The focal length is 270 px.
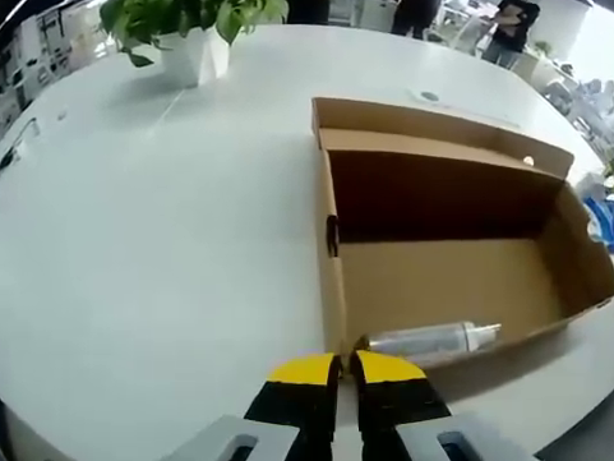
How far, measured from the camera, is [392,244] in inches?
9.78

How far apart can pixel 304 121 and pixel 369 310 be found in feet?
0.914

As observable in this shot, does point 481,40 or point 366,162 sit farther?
point 481,40

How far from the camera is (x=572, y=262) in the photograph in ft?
0.625

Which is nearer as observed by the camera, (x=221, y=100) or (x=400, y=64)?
(x=221, y=100)

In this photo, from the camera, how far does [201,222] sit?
262 mm

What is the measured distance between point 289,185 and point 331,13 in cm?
298.1

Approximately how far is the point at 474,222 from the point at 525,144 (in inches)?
6.66

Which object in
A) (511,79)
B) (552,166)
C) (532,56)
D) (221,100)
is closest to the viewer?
(552,166)

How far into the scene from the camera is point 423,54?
0.664m

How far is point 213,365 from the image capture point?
184 millimetres

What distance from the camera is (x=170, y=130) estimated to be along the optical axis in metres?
0.360

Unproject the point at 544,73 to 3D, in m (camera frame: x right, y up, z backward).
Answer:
(3.246, 2.322, -2.190)

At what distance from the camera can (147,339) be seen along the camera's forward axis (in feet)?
0.629

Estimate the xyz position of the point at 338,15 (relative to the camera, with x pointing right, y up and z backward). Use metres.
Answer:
(0.238, 2.311, -2.217)

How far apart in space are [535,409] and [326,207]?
0.274 metres

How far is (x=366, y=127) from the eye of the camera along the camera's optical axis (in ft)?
1.077

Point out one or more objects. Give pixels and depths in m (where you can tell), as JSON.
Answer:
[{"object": "blue packet", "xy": [613, 221]}, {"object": "white table", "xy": [121, 248], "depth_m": 0.242}, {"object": "clear bottle", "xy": [434, 340]}, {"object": "potted plant", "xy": [198, 7]}, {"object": "brown cardboard shoe box", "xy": [453, 275], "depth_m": 0.229}]
